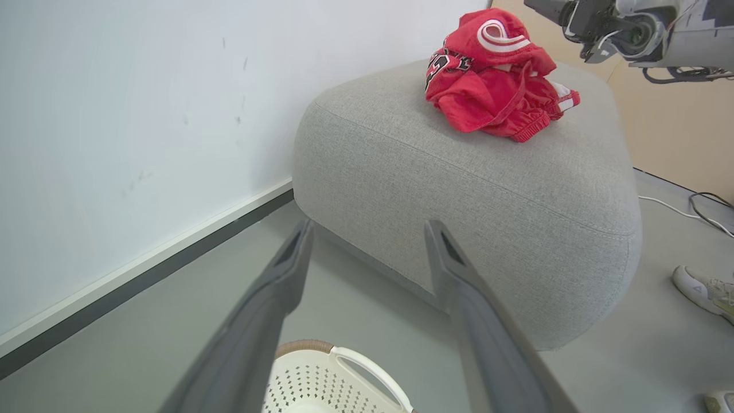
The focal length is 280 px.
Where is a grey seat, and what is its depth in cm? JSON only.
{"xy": [458, 183], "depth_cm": 36.7}
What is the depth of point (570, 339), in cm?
38.5
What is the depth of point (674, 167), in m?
1.135
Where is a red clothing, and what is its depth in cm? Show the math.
Pixel: (492, 75)
Edge pixels: (447, 120), (537, 46)
Size in pixels = √((537 − 447)² + (120 − 46)²) = 117 px
True size ≈ 15.6 cm
Depth = focal length × true size / size in pixels = 280 × 15.6 / 117 = 37.3 cm
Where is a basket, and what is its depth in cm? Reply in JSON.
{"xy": [344, 367], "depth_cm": 34.3}
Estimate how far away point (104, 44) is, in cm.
30.4
